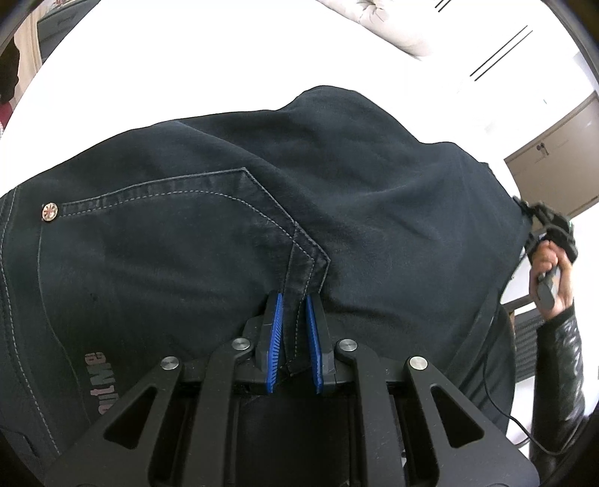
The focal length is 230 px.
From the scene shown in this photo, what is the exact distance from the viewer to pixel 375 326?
0.141 meters

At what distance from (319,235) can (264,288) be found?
4.4cm

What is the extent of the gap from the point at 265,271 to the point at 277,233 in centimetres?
2.2

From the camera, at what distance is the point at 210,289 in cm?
11.5

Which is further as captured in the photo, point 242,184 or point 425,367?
point 242,184

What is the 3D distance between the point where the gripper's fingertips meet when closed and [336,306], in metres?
0.025

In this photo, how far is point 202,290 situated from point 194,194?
2.11 inches

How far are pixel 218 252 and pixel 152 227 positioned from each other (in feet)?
0.131

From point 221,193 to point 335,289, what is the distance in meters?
0.087

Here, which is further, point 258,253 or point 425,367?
point 258,253

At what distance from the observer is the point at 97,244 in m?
0.093

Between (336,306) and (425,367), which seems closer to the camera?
(425,367)

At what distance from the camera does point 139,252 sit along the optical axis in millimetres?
104

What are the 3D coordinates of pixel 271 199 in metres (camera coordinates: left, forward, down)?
(0.014, 0.130, -0.027)

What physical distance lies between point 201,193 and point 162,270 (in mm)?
48

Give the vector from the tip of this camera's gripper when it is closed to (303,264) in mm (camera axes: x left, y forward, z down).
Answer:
(-4, 1, -24)

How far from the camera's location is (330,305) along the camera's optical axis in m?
0.135

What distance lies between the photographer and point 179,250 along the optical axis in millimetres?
112

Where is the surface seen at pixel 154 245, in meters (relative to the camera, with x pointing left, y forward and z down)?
(0.076, 0.107, 0.000)

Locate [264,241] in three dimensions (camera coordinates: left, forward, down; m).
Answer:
(0.018, 0.128, -0.003)

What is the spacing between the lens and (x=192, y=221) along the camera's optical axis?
11.7 cm

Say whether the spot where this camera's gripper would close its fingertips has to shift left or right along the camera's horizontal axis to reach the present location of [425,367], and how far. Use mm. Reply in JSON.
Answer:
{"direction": "right", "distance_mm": 48}

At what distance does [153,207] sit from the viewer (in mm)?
109

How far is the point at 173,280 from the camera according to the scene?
0.108 metres
